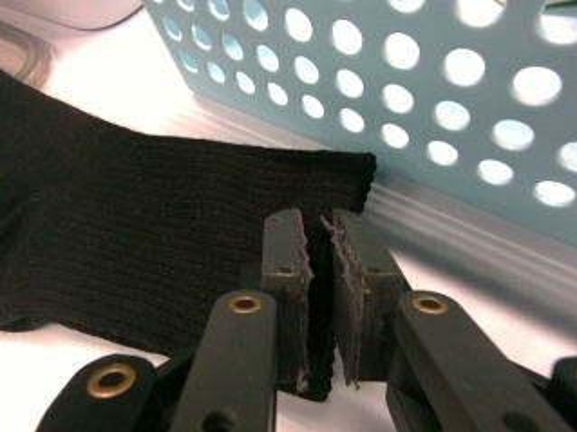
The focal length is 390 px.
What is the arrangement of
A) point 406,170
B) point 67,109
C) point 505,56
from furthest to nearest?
point 67,109
point 406,170
point 505,56

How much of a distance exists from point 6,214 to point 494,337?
0.524 ft

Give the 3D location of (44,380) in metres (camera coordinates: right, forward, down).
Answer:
(-0.077, 0.121, 0.052)

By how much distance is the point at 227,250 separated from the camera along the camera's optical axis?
10.7cm

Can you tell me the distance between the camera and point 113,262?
109 millimetres

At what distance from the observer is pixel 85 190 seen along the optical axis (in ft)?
0.45

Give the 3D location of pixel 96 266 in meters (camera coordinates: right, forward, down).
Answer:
(-0.054, 0.108, 0.014)

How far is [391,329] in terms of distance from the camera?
0.234 feet

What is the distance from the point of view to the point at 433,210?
131mm

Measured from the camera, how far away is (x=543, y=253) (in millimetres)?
117

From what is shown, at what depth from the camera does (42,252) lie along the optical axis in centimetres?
11.5

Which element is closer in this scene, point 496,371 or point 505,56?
point 496,371

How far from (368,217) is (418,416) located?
70 millimetres

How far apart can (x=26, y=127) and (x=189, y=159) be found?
0.09m

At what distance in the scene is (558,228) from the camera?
0.11 meters

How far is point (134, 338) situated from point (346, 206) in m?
0.07

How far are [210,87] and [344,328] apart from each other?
4.77 inches

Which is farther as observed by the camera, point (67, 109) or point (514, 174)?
point (67, 109)

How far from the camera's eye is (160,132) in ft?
0.56

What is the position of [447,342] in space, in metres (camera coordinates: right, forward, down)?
(0.024, 0.060, 0.019)

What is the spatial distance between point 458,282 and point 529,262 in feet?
0.07

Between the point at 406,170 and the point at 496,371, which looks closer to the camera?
the point at 496,371

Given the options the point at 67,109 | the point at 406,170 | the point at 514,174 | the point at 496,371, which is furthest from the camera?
the point at 67,109
